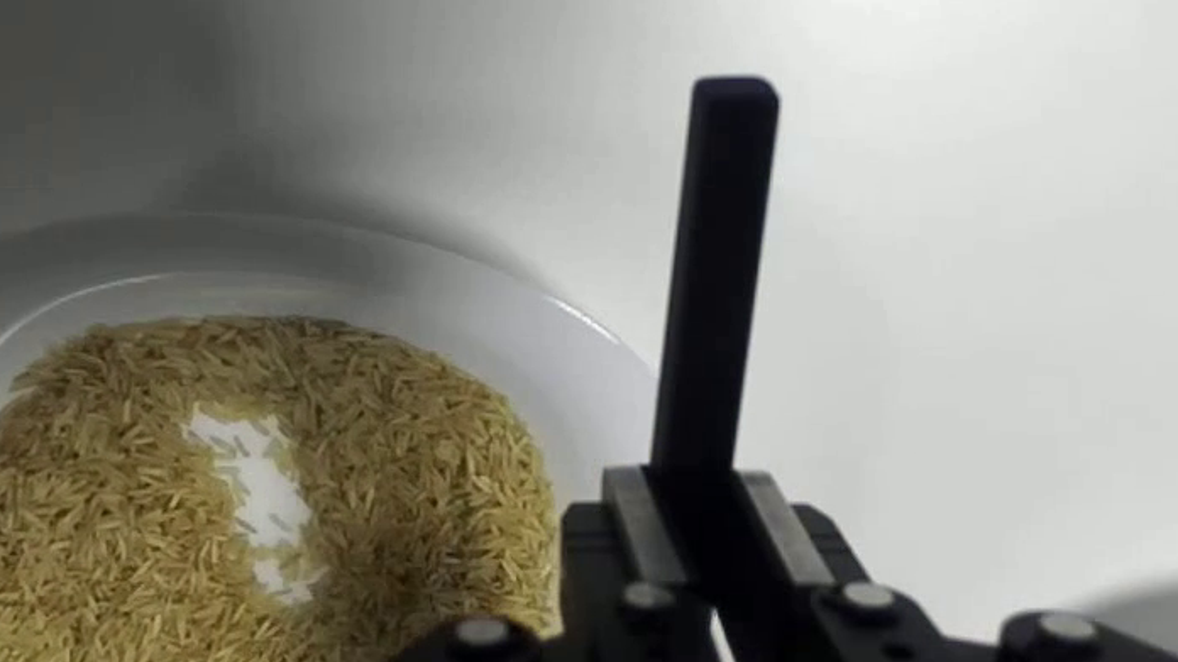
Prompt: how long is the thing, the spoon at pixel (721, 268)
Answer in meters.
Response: 0.053 meters

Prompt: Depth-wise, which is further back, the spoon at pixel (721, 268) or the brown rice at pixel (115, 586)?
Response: the brown rice

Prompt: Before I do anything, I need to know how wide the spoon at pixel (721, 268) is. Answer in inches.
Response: 0.4 inches

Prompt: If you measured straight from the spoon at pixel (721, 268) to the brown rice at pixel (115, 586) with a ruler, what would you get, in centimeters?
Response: 21.9 centimeters

